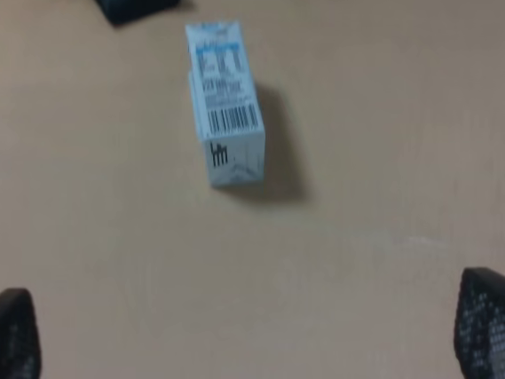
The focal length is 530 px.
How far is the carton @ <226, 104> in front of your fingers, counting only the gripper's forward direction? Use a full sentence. Moving straight along its axis, the tool tip reaches the level of the carton @ <226, 104> after 0.260 meters.
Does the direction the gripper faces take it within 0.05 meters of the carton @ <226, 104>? Yes
